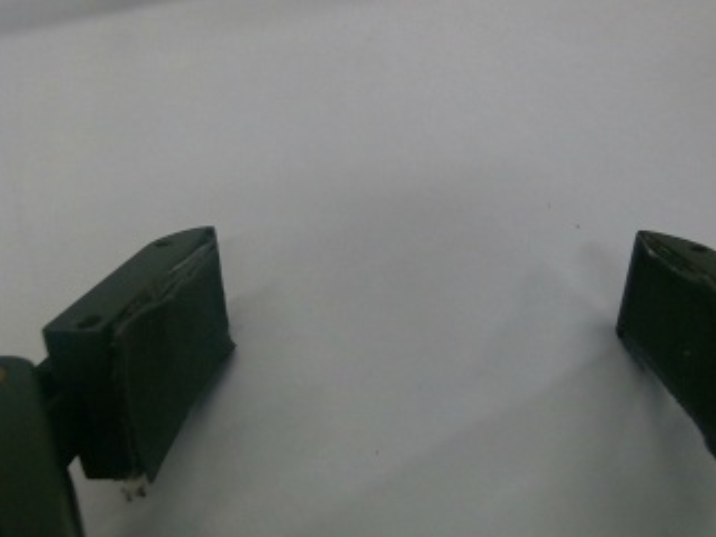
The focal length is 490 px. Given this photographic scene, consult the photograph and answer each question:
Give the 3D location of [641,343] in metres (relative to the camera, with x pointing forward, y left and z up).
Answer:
(0.091, -0.056, -0.015)

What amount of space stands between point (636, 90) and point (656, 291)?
101mm

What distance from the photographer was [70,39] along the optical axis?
168 mm

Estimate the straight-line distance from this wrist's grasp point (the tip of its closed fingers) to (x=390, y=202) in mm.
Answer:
21

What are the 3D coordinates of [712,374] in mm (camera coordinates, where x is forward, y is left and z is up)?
(64, -50, -15)

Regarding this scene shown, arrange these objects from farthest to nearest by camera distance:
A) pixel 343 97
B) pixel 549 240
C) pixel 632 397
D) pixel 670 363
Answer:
pixel 343 97, pixel 549 240, pixel 632 397, pixel 670 363

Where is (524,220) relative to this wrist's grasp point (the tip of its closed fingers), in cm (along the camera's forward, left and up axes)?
(1.3, -3.0, 0.8)

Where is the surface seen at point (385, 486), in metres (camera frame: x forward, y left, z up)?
(0.087, -0.005, -0.039)

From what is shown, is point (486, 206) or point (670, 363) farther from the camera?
point (486, 206)

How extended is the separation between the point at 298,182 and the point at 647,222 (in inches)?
3.56

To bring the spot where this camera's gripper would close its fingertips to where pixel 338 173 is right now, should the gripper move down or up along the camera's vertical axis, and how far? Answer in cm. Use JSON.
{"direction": "up", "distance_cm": 2.1}

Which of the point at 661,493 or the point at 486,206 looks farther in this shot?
the point at 486,206

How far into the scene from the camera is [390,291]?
11.0 cm

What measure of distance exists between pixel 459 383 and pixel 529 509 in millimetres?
25

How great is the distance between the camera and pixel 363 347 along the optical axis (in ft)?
0.336

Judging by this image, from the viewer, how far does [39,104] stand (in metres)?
0.150

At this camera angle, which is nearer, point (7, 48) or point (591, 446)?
point (591, 446)

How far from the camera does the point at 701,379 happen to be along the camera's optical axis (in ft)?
0.217

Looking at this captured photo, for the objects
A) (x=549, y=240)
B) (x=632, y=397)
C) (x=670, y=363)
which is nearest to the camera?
(x=670, y=363)

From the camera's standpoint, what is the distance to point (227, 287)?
0.365 feet

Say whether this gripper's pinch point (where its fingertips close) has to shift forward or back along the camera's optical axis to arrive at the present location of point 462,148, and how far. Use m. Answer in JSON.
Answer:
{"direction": "forward", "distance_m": 0.027}

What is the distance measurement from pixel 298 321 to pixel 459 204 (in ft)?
0.166

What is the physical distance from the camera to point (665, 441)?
0.089m

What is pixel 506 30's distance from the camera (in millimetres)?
166

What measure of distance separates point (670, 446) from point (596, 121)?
93mm

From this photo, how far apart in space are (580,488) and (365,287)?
5.8cm

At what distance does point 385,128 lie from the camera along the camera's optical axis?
0.458ft
